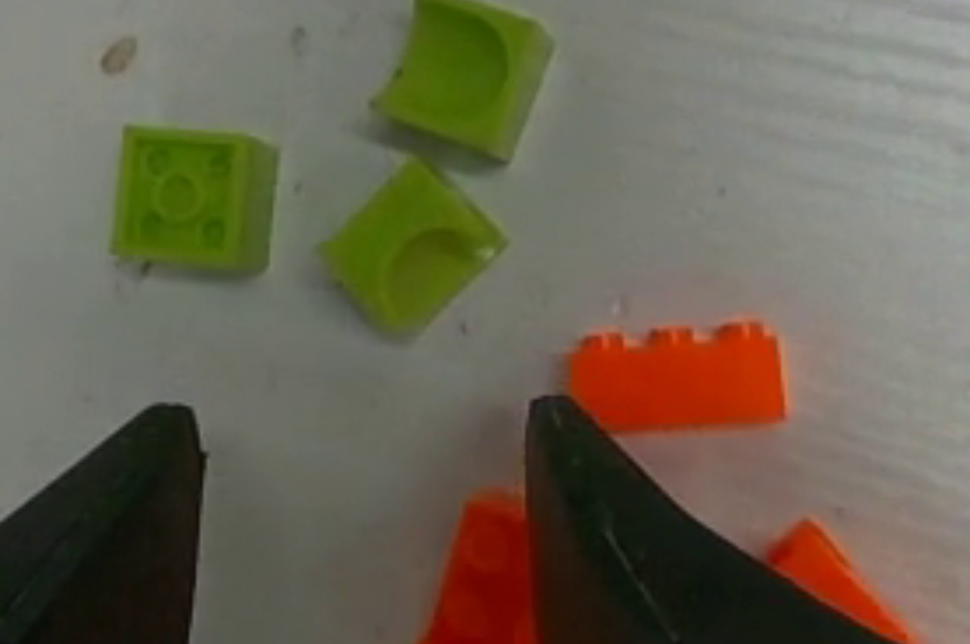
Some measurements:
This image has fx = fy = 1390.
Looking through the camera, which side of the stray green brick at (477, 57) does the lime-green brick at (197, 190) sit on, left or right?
left
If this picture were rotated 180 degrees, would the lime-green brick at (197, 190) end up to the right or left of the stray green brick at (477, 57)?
right
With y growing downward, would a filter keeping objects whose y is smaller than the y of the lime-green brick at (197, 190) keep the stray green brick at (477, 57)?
yes
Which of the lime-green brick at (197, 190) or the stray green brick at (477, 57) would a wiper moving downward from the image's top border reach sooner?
the stray green brick
